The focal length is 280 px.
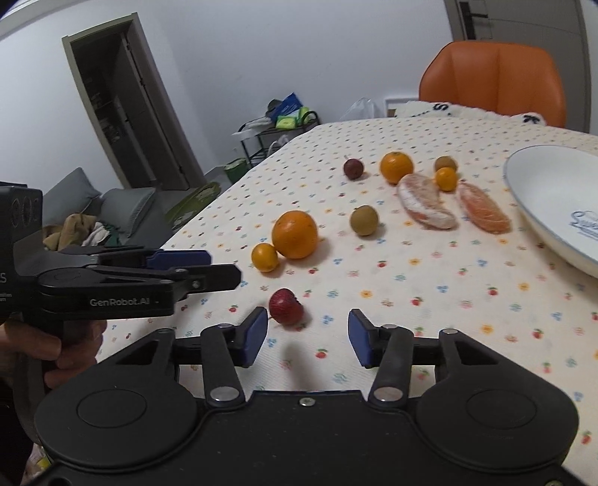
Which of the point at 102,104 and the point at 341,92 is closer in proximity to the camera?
the point at 341,92

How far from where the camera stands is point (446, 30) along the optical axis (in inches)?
41.80

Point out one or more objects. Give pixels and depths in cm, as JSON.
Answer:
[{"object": "red fruit", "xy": [286, 305], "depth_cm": 18.4}]

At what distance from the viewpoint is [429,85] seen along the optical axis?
69.6 cm

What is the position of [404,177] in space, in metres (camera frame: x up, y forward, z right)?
(0.071, 0.267, 0.099)

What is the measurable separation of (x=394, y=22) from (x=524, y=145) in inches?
57.77

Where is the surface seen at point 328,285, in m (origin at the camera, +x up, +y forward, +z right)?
(-0.029, 0.215, 0.016)

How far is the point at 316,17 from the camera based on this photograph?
1.347 m

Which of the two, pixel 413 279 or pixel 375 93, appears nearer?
pixel 413 279

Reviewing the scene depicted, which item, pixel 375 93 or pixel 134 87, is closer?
pixel 375 93

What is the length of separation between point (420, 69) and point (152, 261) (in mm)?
1736

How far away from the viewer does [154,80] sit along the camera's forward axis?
6.554 ft

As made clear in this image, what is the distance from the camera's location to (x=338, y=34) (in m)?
1.386

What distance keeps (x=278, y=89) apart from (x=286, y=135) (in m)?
0.408

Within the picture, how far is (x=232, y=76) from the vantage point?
1.946 metres

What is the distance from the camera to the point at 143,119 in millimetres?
2389

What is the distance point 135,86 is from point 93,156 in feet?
3.241

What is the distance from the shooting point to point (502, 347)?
0.427ft
